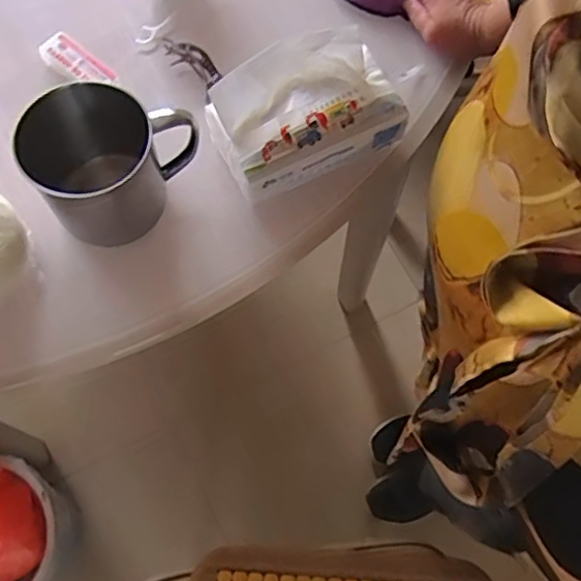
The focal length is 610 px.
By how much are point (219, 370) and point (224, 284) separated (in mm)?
822

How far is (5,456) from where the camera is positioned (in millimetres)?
1003

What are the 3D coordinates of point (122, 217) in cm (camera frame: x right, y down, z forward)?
(-14.6, -6.3, 53.5)

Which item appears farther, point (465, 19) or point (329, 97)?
point (465, 19)

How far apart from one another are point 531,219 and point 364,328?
117.1 cm

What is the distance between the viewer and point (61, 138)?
1.728 feet

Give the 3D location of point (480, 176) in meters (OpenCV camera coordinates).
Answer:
(0.077, -0.046, 0.249)

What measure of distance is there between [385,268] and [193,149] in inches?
34.23

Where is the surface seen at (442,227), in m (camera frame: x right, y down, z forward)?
(0.067, -0.027, 0.268)

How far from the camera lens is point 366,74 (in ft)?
1.80

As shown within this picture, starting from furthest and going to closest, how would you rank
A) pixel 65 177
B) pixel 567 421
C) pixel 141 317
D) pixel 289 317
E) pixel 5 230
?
pixel 289 317 → pixel 141 317 → pixel 65 177 → pixel 5 230 → pixel 567 421

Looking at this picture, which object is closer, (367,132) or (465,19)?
(367,132)

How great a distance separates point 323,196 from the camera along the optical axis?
687mm

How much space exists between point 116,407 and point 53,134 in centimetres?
85.7

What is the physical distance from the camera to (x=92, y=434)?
1.25 metres

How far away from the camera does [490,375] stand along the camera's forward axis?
0.23 metres

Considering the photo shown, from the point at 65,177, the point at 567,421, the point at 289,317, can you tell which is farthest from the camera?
the point at 289,317

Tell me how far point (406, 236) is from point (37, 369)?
39.29 inches

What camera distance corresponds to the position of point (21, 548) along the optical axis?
0.92 meters

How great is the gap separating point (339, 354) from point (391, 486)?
0.31 meters

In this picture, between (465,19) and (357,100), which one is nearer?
(357,100)

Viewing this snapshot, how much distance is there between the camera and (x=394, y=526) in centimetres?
119.3

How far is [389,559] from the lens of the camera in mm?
762
